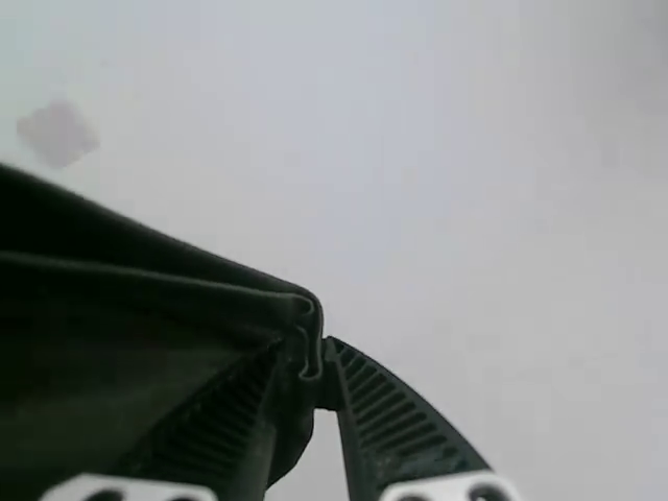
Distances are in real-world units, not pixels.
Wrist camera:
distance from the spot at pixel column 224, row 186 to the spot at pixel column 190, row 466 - 13.0 inches
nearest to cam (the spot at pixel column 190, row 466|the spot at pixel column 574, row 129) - The spot at pixel column 190, row 466
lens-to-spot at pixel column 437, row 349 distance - 14.8 inches
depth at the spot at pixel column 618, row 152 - 15.1 inches
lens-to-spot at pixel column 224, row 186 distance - 15.4 inches
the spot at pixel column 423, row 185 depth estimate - 15.2 inches
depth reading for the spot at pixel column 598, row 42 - 15.4 inches
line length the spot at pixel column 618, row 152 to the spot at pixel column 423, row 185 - 6.3 inches
